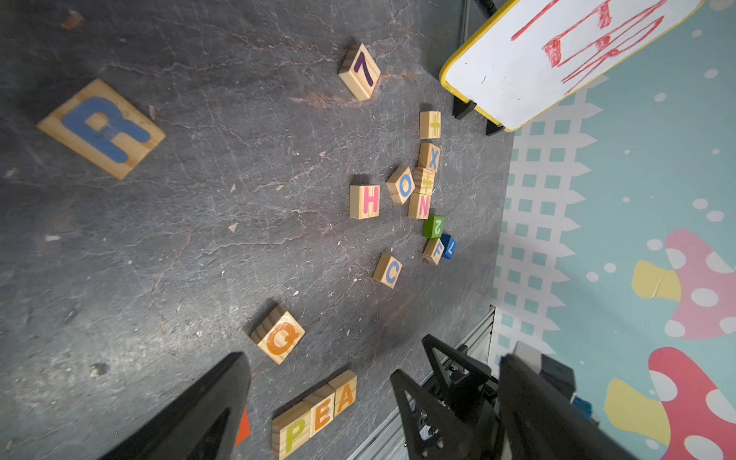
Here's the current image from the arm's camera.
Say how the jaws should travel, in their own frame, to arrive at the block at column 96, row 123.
12.0cm left, 7.4cm up, 5.6cm forward
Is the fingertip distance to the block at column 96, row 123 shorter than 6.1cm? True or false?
false
